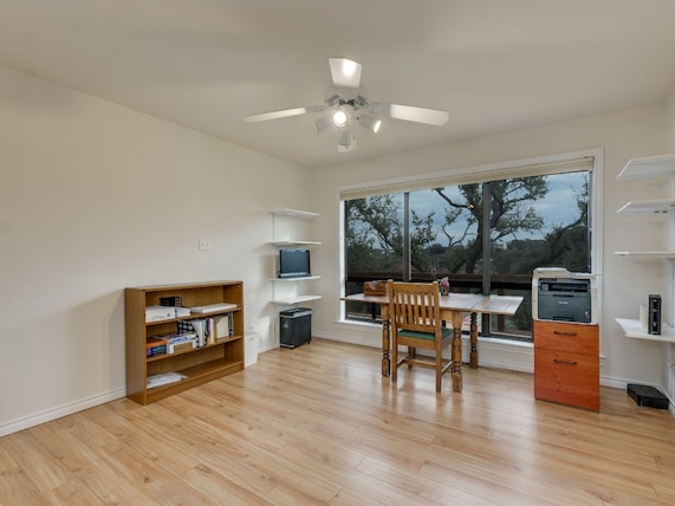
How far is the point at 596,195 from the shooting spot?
2.91 metres

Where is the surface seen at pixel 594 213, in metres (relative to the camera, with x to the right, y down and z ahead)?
(2.37, -0.36, 2.93)

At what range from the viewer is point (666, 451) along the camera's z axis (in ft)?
6.32

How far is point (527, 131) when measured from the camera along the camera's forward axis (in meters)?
3.26

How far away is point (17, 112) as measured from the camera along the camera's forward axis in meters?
2.41

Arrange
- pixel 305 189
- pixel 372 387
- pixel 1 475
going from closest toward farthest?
pixel 1 475, pixel 372 387, pixel 305 189

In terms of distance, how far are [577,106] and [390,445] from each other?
10.2 ft

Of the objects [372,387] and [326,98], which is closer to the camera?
[326,98]

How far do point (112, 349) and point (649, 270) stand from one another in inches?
181

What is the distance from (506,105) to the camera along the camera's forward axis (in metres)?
2.77

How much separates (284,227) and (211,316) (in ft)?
5.29

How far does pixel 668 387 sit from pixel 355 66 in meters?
3.34

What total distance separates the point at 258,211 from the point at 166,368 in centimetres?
197

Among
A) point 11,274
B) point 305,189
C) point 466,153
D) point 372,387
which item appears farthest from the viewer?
point 305,189

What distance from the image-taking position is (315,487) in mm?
1745

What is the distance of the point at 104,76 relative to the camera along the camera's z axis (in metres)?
2.45

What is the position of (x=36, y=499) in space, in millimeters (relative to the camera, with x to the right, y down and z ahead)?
(-1504, 1235, 1739)

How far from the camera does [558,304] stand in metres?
2.62

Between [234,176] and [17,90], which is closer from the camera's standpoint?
[17,90]

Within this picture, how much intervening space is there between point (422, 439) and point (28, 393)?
108 inches

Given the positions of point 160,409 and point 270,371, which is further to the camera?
point 270,371

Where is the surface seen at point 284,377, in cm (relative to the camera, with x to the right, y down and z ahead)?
(-52, 123, 330)

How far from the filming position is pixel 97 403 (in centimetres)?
277
